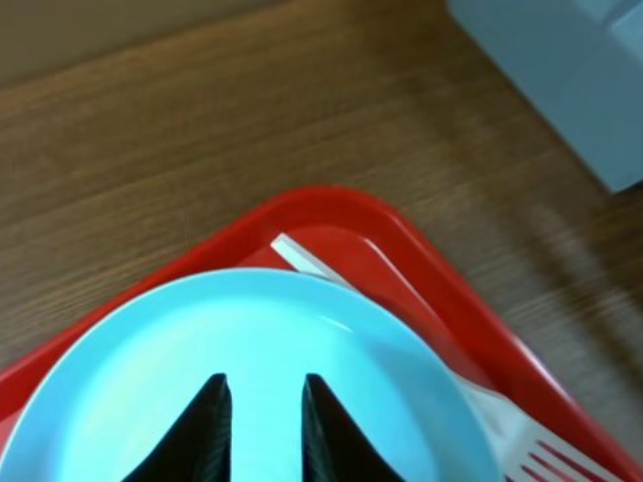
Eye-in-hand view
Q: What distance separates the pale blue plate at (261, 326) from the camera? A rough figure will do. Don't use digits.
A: One hundred ninety-seven millimetres
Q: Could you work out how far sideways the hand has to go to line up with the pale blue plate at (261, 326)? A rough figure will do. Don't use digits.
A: Left by three millimetres
